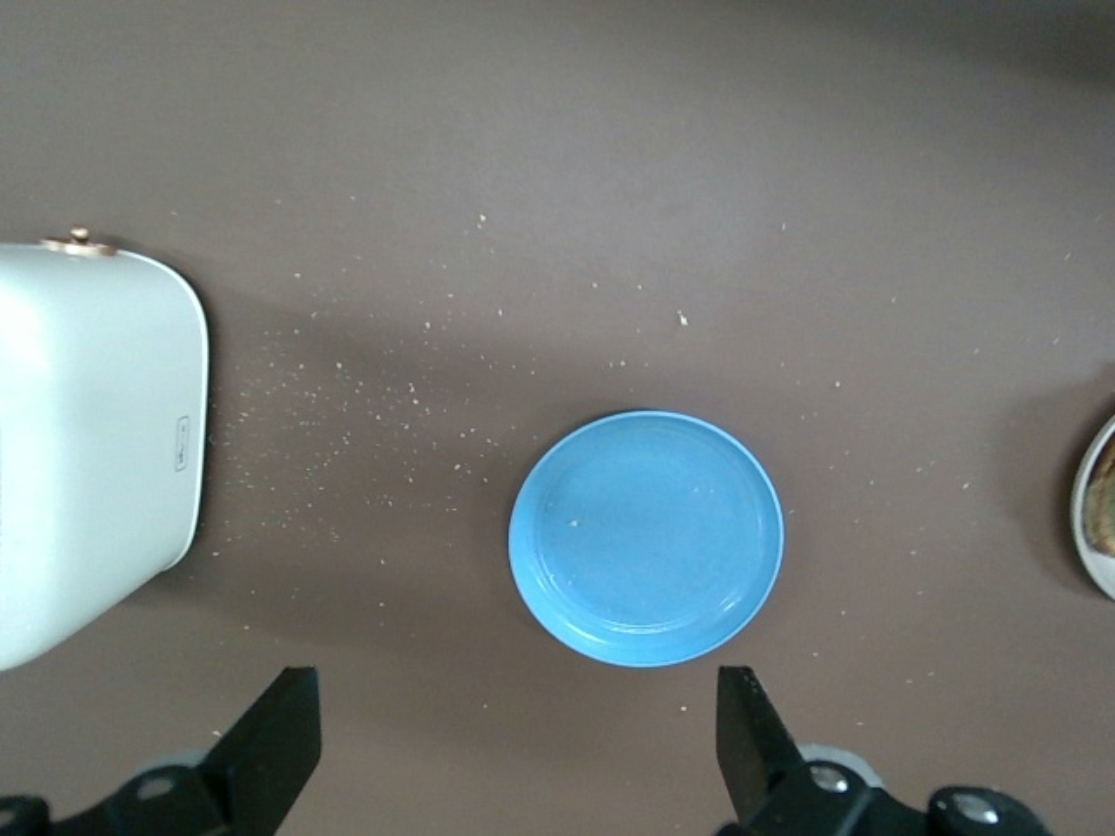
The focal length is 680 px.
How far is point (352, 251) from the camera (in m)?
0.463
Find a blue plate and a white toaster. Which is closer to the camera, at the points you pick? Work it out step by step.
Blue plate: pixel (648, 518), depth ≈ 50.1 cm
White toaster: pixel (101, 326), depth ≈ 35.9 cm
Depths: 35.9 < 50.1
Answer: white toaster
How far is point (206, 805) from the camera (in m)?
0.099
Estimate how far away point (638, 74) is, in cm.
43.9
